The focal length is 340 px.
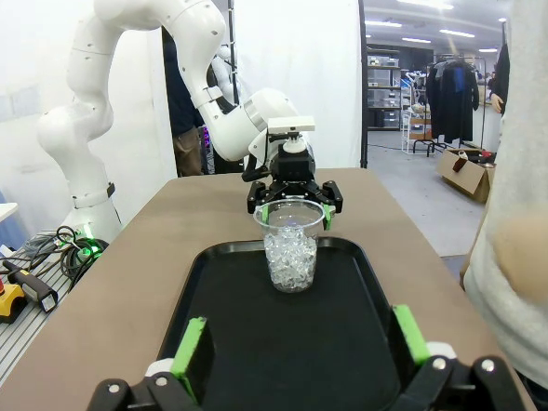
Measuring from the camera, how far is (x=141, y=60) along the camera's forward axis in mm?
1661

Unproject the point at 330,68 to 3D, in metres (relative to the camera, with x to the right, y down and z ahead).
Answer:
(0.397, -0.955, 2.213)

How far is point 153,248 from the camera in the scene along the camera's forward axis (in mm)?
565

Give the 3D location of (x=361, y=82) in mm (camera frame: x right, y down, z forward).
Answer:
(588, -828, 2131)

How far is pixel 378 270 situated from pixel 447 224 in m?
2.370

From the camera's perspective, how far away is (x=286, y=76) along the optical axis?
94.17 inches

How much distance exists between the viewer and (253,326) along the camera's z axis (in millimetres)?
366

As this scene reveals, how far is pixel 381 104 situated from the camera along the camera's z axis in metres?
5.399

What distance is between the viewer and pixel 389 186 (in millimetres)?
3324

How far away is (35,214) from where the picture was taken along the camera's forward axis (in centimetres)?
204.0

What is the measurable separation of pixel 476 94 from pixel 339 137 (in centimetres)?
245.6

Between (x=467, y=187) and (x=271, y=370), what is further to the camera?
(x=467, y=187)

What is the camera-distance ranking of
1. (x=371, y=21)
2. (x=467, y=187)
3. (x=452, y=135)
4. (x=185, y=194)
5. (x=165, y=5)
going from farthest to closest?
(x=371, y=21)
(x=452, y=135)
(x=467, y=187)
(x=185, y=194)
(x=165, y=5)

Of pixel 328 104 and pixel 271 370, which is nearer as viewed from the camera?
pixel 271 370

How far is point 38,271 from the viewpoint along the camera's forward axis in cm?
69.9

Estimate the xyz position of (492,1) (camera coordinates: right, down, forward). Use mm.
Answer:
(2854, -2670, 3165)

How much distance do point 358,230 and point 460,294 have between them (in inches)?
8.81

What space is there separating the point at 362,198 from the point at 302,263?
13.24 inches

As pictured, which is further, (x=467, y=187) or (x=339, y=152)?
(x=467, y=187)

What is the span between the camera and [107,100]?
796 millimetres

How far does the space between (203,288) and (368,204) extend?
1.245 ft

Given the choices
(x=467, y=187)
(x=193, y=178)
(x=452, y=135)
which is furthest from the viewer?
(x=452, y=135)

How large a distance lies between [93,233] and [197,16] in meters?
0.587
